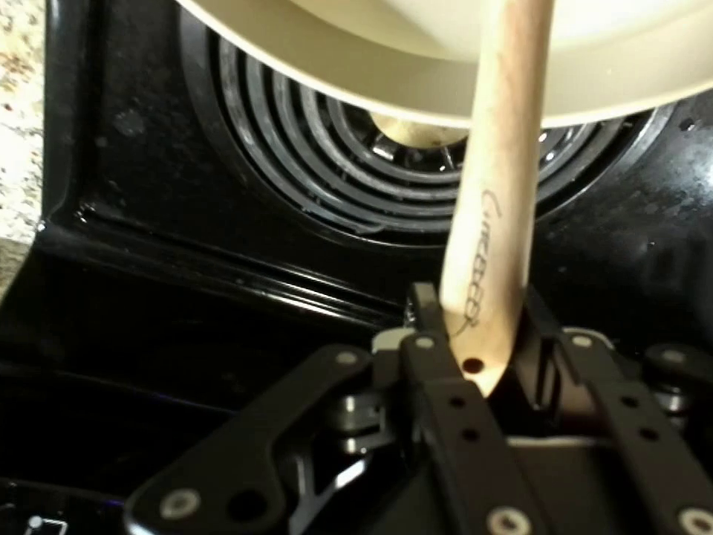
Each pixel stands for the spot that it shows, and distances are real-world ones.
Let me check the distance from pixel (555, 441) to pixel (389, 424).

3.9 centimetres

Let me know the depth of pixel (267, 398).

10.6 centimetres

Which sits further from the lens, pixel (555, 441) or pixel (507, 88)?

Pixel (507, 88)

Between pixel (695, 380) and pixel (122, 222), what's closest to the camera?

Pixel (695, 380)

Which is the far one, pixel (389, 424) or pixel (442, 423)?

Pixel (389, 424)

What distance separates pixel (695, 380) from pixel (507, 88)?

8.6 centimetres

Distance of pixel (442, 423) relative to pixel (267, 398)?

3.5 centimetres

